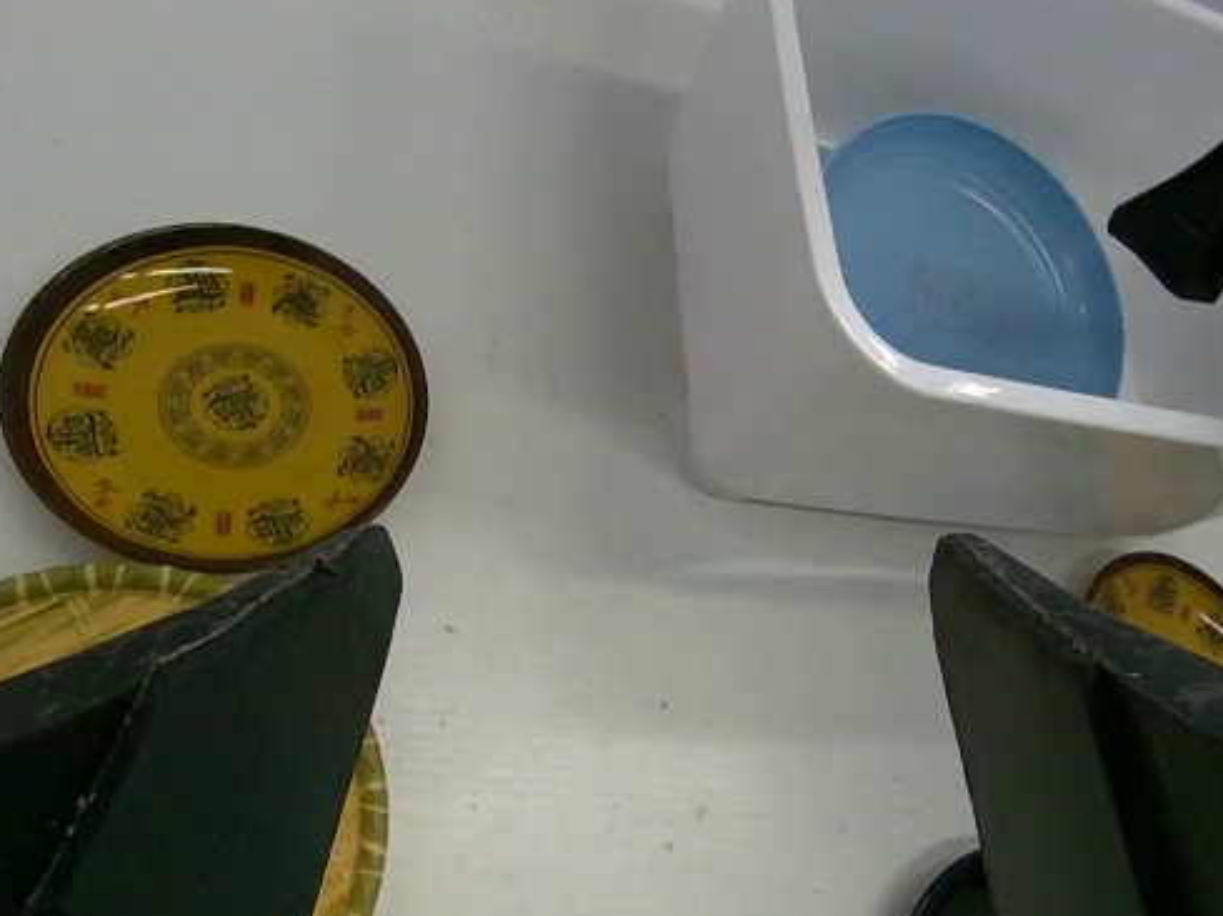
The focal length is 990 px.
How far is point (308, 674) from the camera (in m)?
0.12
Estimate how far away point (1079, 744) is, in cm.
9.1
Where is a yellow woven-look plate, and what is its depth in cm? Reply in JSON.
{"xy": [8, 626], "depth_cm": 31.8}
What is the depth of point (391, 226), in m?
0.46
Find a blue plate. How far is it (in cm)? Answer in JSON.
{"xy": [971, 259], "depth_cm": 54.5}
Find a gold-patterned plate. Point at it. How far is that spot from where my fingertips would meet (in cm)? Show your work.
Where the fingertips would meet: pixel (658, 553), depth ≈ 14.9 cm
Gold-patterned plate: pixel (216, 396), depth ≈ 38.7 cm
Ahead = object depth − fingertip depth = 38.7 − 14.9 = 23.8 cm
Right of the fingertips ≈ -18.4 cm
Down from the fingertips ≈ -3.5 cm
Straight-line distance = √(ahead² + right² + down²) = √(23.8² + (-18.4)² + (-3.5)²) = 30.3 cm
